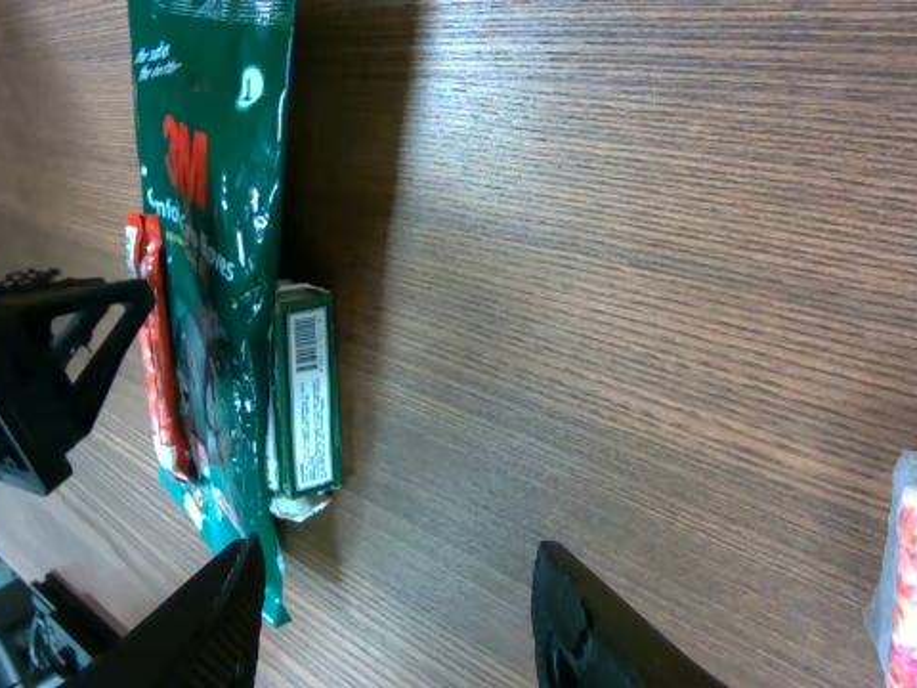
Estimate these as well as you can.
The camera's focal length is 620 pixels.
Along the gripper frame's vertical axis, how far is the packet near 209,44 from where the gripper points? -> Up: 3.0 in.
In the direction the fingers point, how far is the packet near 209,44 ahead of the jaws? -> 7.0 in.
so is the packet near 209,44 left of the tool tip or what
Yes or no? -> Yes.
